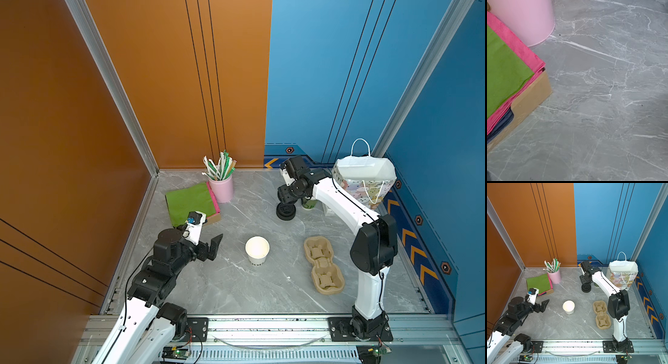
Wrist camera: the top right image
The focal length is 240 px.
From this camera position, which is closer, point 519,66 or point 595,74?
point 519,66

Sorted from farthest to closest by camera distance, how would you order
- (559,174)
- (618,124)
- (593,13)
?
(593,13) → (618,124) → (559,174)

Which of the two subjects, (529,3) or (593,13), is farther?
(593,13)

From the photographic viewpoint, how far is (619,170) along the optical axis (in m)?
0.322

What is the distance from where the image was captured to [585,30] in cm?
44.0

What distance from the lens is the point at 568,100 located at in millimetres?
374

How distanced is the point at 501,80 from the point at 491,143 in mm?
75

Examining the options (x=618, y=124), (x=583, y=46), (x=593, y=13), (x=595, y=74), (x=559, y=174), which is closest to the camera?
(x=559, y=174)

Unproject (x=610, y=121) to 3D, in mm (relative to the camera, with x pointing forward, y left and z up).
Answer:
(353, -49, -39)

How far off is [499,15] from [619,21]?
0.696 feet

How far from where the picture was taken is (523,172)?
33.3 cm

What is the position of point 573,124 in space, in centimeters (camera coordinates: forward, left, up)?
(35.6, 0.3, -4.2)

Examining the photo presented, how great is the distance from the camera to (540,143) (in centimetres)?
34.7

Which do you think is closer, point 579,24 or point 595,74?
point 595,74

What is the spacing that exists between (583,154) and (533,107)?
0.095 meters

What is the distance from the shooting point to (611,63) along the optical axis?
0.400 metres

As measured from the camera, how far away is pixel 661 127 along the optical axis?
0.342 m

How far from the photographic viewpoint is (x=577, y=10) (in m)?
0.467

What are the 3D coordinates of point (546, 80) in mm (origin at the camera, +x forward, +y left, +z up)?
(346, 41, 16)

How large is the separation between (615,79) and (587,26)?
0.397ft

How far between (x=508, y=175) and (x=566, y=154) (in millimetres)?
72

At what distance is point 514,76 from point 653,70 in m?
0.215

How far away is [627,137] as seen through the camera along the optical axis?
1.114ft
